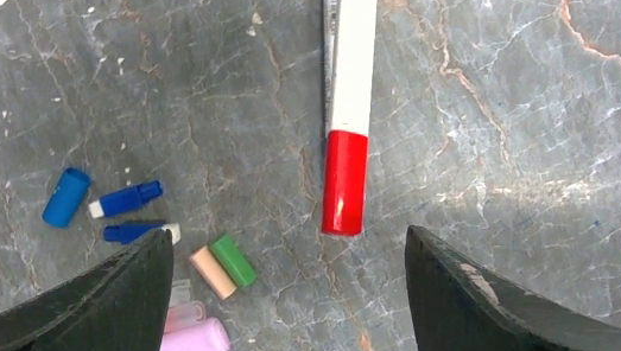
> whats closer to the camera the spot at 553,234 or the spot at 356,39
spot at 356,39
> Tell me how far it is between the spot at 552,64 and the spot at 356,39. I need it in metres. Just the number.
0.163
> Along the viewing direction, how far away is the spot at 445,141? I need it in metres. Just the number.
0.279
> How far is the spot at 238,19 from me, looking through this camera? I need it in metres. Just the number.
0.274
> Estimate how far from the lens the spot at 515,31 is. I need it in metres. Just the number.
0.271
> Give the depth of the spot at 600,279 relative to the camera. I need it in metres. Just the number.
0.287
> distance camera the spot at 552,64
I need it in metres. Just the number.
0.272
